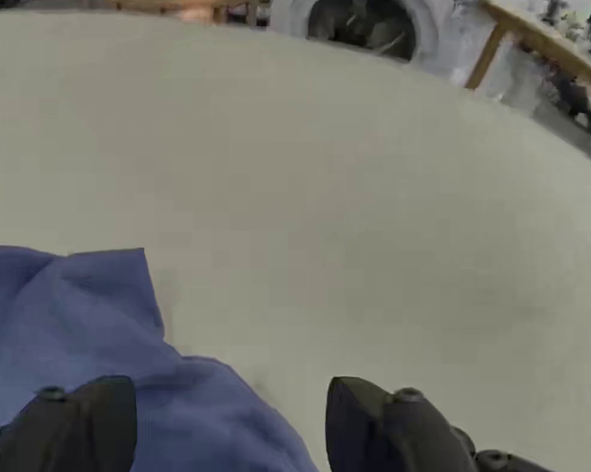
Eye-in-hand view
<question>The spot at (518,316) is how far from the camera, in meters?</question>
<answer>The spot at (518,316) sits about 0.270 meters away.</answer>
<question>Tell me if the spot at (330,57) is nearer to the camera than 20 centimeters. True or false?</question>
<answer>False</answer>
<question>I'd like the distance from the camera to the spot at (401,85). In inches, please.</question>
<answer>20.4 inches or so.</answer>
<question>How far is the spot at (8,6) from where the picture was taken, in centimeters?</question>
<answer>About 188.4 centimeters.</answer>
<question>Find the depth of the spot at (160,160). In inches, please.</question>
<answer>It's about 11.1 inches away.</answer>
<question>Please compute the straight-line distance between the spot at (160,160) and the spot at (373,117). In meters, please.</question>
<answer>That's roughly 0.273 meters.</answer>
